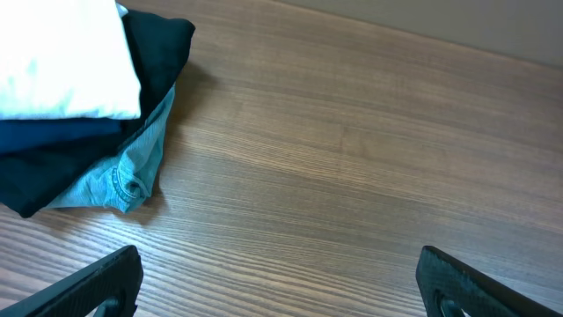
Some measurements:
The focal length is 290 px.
**Who's closer to the camera, the spot at (90, 194) or the spot at (182, 47)?**
the spot at (90, 194)

**depth check: the spot at (164, 289) beyond the spot at (403, 39)?**
nope

